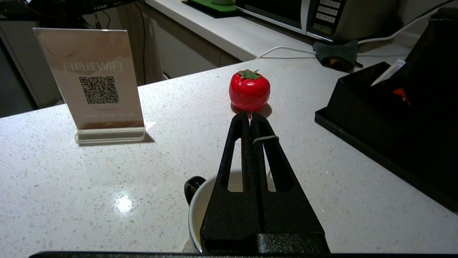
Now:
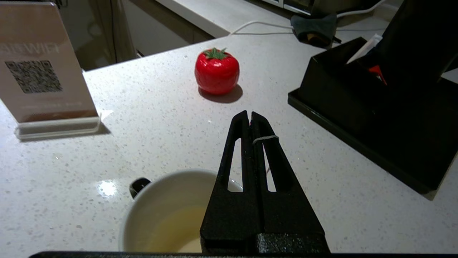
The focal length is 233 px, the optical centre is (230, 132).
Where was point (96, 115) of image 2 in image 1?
[142, 125]
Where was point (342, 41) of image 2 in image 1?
[364, 66]
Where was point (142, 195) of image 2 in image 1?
[202, 188]
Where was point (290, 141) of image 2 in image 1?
[318, 155]
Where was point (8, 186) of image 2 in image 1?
[71, 182]
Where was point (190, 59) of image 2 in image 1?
[222, 79]
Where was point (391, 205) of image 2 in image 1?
[422, 220]
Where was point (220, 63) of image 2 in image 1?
[253, 83]
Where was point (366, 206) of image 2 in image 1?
[396, 220]
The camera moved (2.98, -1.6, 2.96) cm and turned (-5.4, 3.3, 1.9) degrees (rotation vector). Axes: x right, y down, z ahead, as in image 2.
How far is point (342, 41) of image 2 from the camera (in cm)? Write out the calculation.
Same point in image 1: (364, 66)
Lens distortion: small
With the camera's turn undone = (364, 66) rotated by (5.4, -3.3, -1.9) degrees = (348, 40)
Parallax in x = 348 - 342 = 6 px, too small to triangulate
Estimated depth: about 62.7 cm
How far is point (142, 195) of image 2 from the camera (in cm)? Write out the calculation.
Same point in image 1: (202, 188)
Lens distortion: small
With the camera's turn undone = (202, 188) rotated by (5.4, -3.3, -1.9) degrees = (190, 167)
Parallax in x = 190 - 142 = 48 px
Pixels from centre = 190 - 230 = -40 px
Depth = (focal length * move right - pixels from centre * move ahead) / parallax = (233 * 2.98 - (-40) * 2.96) / 48 = (694.34 - (-118.4)) / 48 = 812.74 / 48 = 16.9 cm
